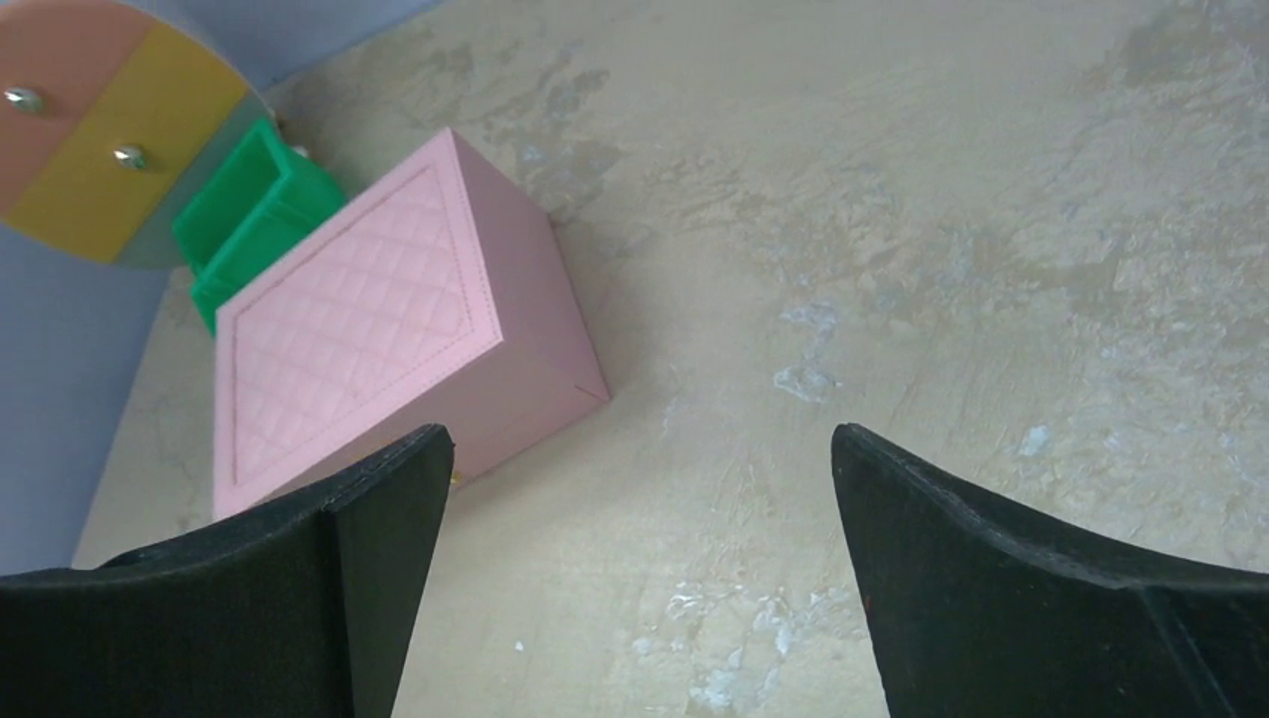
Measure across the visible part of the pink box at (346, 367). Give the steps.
Actual span ≈ 25.3 cm
Endpoints: (214, 443), (556, 249)
Span in pixels = √((556 - 214)² + (443 - 249)²) = 393 px
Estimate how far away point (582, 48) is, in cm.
53.7
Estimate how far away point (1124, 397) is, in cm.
28.2
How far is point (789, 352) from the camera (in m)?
0.363
